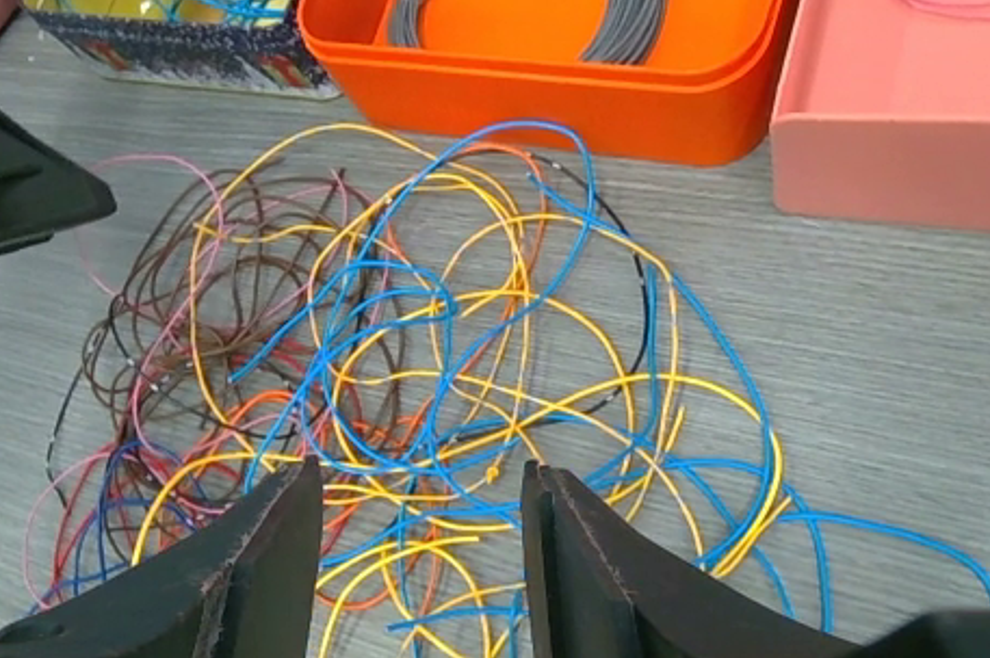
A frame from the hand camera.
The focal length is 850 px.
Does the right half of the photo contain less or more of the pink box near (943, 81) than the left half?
more
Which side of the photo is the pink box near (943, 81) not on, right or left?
left
